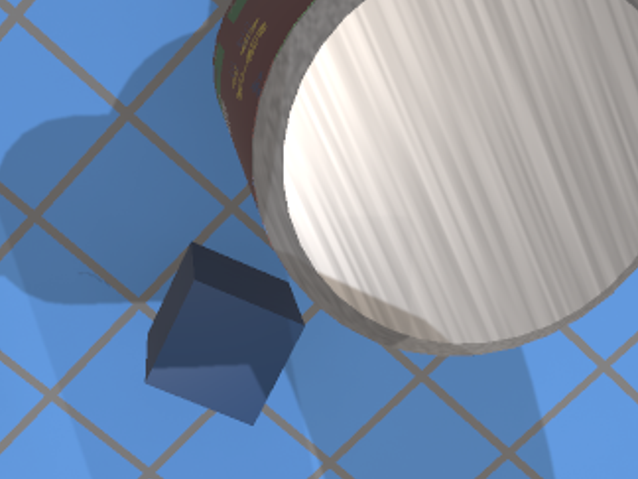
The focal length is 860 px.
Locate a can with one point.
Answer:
(455, 129)

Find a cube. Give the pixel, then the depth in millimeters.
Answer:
[223,334], 228 millimeters

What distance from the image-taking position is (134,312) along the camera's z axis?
0.256 metres

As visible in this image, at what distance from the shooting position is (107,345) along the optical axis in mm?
258

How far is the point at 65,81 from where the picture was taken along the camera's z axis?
0.232m

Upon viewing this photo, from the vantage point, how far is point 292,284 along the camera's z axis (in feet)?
0.860
